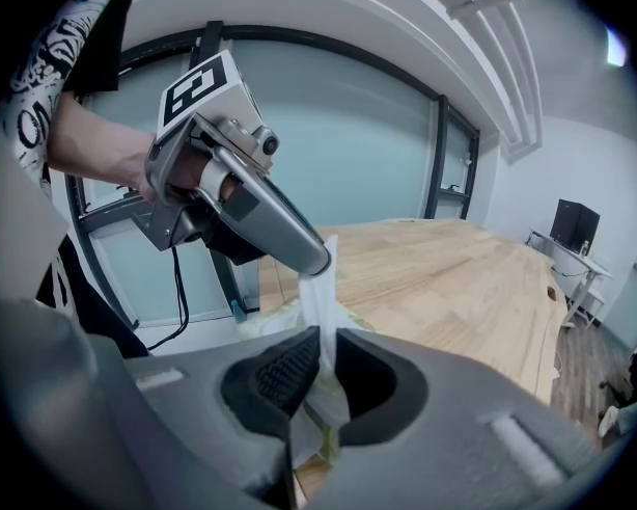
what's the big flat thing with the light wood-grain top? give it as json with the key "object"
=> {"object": "table"}
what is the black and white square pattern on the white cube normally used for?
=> it's a marker that lets cameras track position and orientation.
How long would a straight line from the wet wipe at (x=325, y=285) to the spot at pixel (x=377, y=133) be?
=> 1.204 m
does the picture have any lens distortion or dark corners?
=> yes, it has a strong fisheye curve and the corners are dark.
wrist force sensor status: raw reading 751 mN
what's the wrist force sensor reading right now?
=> 751 mN
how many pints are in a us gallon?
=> 8 pints
